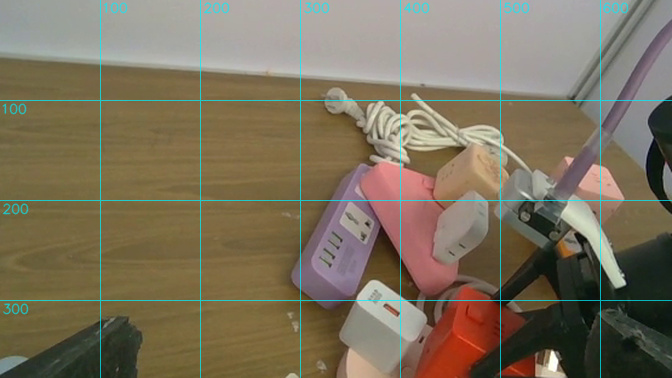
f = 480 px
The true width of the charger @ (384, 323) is 4.8 centimetres.
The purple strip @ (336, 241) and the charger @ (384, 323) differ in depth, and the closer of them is the charger.
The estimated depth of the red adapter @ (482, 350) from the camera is 29.3 centimetres.
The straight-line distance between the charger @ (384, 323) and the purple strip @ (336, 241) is 11.0 centimetres.
